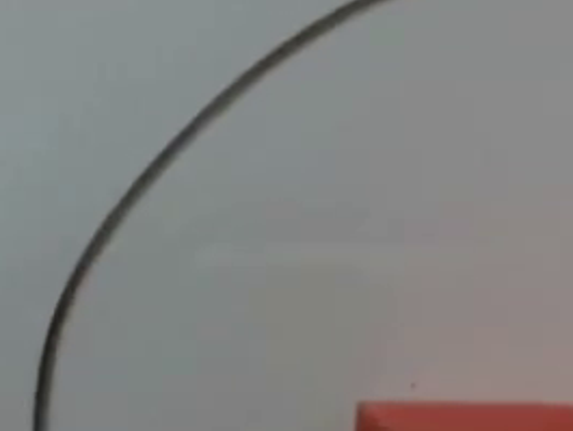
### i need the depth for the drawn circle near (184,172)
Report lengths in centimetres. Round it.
14

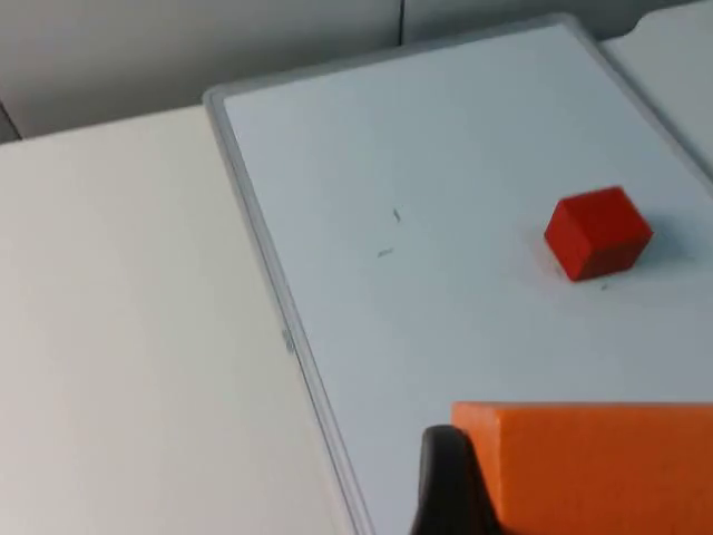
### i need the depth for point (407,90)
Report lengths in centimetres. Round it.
66

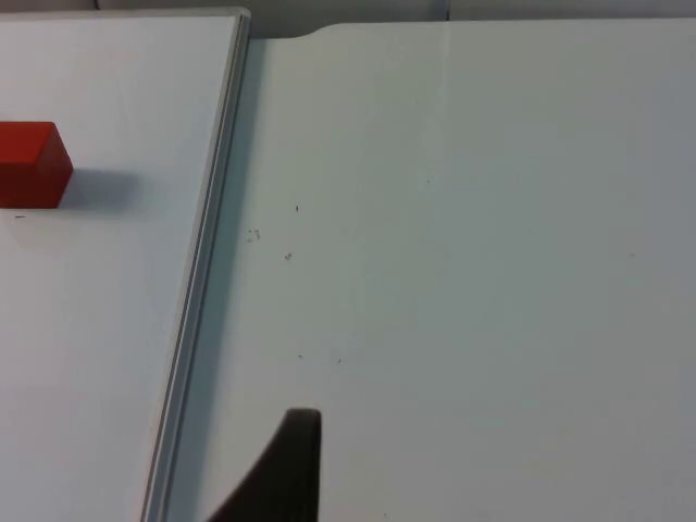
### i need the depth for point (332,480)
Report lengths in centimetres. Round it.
40

